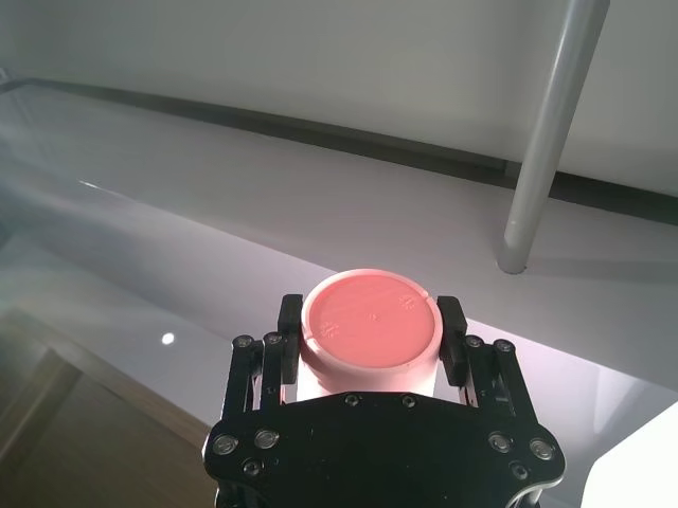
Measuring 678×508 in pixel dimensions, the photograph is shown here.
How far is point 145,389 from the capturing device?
4.270 feet

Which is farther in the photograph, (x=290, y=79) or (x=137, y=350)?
(x=137, y=350)

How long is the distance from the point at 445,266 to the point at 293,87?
1.859ft

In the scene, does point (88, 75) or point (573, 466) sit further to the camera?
point (88, 75)

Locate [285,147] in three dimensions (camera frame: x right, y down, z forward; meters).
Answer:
(-0.144, -0.288, 1.082)

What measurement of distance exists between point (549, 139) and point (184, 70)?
0.971 metres

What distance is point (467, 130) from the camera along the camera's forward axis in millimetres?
841

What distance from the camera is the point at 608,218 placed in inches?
31.91

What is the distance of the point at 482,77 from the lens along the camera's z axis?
0.751m

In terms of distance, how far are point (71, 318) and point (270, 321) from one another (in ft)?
3.047

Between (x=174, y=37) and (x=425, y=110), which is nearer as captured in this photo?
(x=425, y=110)

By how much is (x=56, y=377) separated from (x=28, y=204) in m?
0.595

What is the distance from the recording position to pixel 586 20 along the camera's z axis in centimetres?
45.3

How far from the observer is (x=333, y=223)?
2.794ft

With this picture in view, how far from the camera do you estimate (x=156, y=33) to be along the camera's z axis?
1083 mm

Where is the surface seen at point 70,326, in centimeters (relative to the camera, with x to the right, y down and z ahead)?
(-97.8, 24.5, 149.5)

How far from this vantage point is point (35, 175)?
1.171 meters

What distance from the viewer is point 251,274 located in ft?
3.052

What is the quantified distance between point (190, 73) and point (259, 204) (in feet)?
1.624

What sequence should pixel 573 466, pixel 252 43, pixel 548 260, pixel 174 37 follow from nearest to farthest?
pixel 548 260 → pixel 573 466 → pixel 252 43 → pixel 174 37

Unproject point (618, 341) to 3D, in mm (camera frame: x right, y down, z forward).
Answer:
(408, 122, 610)

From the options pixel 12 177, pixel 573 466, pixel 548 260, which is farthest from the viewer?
pixel 12 177

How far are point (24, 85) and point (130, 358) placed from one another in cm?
113.2
